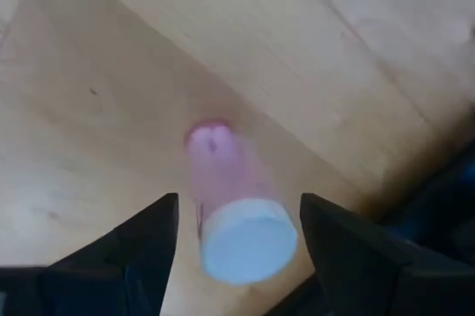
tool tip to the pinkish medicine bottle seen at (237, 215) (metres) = 0.029
